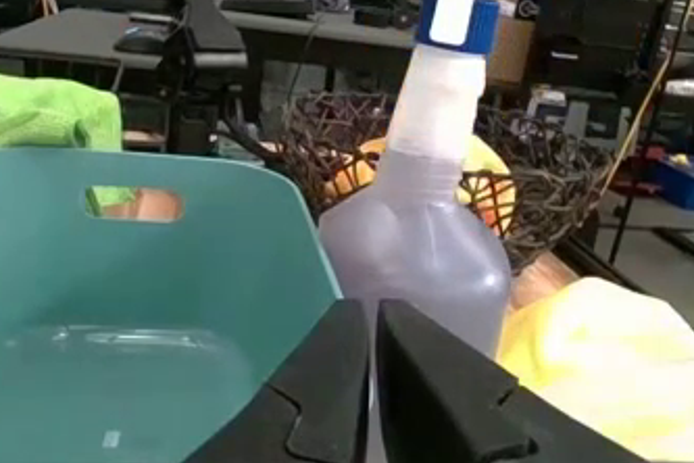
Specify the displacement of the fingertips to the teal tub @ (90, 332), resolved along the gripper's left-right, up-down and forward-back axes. Left: 15.0 centimetres, down: 16.0 centimetres, forward: 27.0 centimetres
